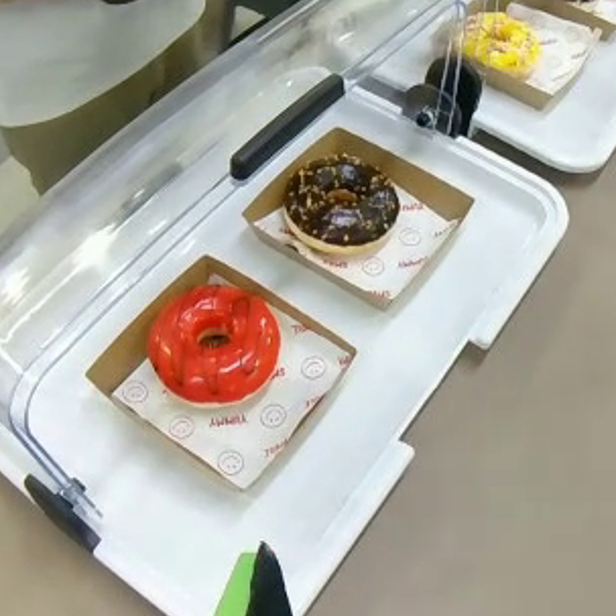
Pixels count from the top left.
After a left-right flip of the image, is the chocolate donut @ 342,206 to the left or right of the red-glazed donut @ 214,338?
left
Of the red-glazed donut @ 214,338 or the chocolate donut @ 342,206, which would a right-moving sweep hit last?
the chocolate donut
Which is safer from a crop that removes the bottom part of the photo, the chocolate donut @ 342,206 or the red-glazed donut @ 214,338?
the chocolate donut
